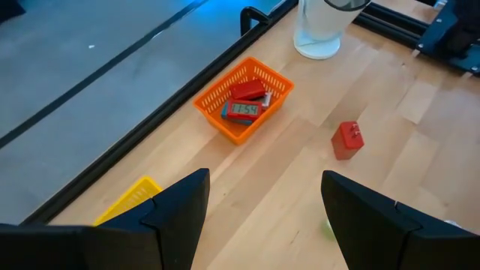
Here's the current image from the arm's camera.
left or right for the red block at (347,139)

Right.

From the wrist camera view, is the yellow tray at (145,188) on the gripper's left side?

Yes.

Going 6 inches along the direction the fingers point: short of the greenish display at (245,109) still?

Yes.

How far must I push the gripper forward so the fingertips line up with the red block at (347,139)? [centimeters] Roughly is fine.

26 centimeters.

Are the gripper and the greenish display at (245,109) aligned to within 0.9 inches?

No.

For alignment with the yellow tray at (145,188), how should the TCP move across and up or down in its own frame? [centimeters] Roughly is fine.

Left: 16 centimeters, down: 14 centimeters.

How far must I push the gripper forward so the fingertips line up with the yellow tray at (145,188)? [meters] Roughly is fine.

0.22 meters.

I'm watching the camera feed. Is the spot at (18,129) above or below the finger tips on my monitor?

Above.

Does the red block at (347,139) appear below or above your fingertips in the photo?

Above.

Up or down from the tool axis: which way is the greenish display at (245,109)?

Down.

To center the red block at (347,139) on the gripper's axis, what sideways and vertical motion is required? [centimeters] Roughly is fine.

Right: 16 centimeters, down: 8 centimeters.

